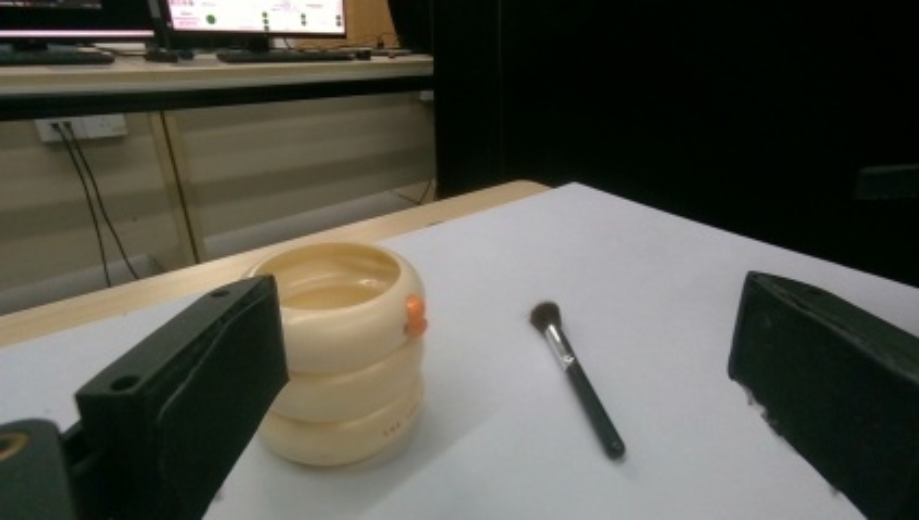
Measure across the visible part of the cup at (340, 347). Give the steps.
True size ≈ 12.7 cm
Opposite edges: (335, 244), (347, 463)
Size in pixels = √((347 - 335)² + (463 - 244)²) = 219 px
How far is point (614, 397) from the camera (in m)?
0.318
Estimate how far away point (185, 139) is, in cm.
134.5
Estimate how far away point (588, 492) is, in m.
0.253
